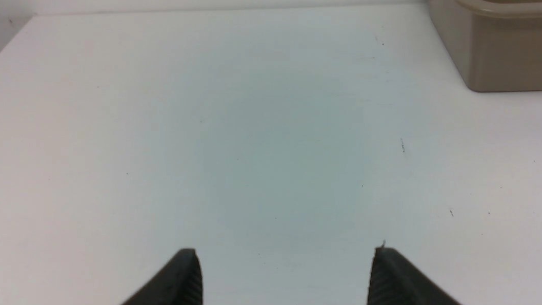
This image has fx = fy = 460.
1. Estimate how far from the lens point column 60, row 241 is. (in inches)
12.0 in
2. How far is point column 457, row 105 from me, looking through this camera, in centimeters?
40.5 cm
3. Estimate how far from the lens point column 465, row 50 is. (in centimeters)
39.7 cm
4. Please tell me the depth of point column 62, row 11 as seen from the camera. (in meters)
0.578 m
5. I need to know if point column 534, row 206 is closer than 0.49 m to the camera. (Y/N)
Y
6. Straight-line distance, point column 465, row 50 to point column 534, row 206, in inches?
5.9 in
